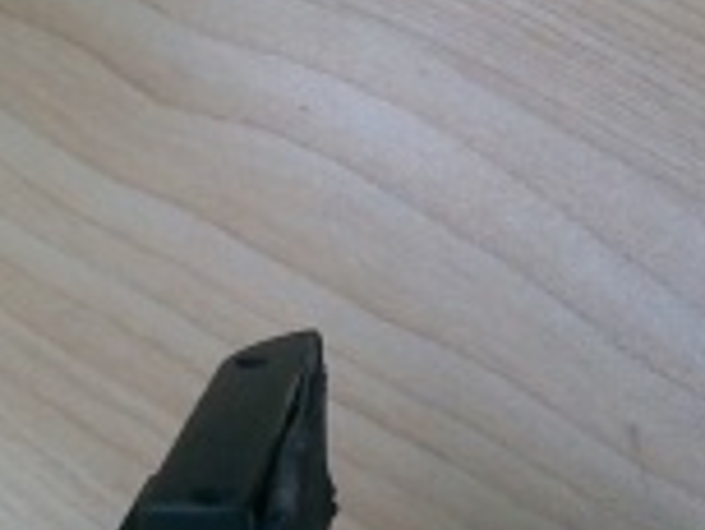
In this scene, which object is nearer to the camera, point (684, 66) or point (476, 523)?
point (476, 523)

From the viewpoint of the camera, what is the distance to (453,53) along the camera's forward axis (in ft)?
0.56

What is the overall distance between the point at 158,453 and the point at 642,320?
0.248 ft

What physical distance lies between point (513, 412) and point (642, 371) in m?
0.02

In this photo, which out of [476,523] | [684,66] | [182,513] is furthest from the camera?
[684,66]

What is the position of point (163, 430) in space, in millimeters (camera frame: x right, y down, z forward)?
(-28, 25, 152)

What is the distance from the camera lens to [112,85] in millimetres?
174

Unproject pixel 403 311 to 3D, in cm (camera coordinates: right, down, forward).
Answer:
(0.8, 0.7, 15.5)

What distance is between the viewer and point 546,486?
143mm

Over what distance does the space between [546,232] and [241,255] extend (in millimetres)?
48

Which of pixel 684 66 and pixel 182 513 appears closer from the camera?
pixel 182 513

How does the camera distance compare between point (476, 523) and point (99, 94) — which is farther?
point (99, 94)

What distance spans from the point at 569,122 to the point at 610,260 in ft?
0.08

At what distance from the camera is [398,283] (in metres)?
0.16

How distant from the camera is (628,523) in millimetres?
140

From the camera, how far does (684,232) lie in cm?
15.4

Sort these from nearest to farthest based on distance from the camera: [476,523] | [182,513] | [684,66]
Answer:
1. [182,513]
2. [476,523]
3. [684,66]

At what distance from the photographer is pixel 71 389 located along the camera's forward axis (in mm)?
156

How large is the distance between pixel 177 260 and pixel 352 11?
52mm

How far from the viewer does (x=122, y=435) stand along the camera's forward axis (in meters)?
0.15

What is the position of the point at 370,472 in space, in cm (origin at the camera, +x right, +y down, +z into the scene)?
(0.3, 3.1, 14.7)

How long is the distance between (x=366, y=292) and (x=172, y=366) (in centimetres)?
3.2

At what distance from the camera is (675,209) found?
0.16m
